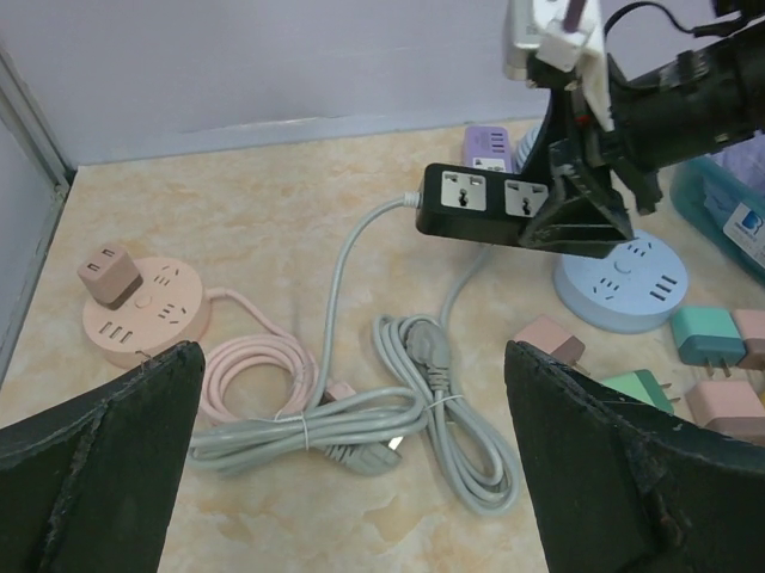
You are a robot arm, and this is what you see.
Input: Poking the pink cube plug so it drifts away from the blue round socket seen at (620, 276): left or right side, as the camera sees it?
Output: right
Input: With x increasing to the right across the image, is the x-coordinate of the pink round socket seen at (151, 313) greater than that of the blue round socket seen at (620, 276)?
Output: no
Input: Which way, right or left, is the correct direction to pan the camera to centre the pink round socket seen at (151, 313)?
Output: left
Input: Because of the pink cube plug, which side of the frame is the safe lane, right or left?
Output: right
